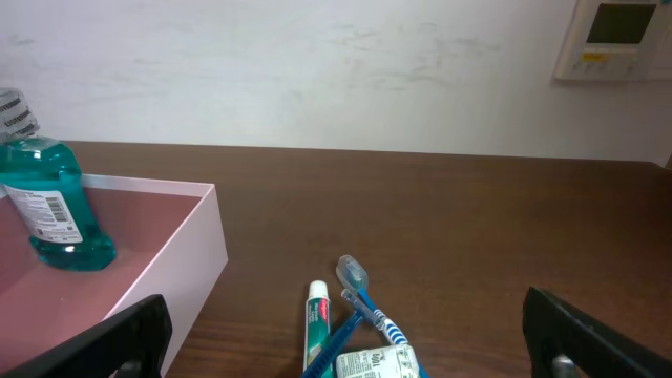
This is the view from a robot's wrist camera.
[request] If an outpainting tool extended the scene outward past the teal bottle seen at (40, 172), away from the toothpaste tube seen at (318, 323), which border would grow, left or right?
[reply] Left
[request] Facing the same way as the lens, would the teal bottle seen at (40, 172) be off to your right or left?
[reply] Left
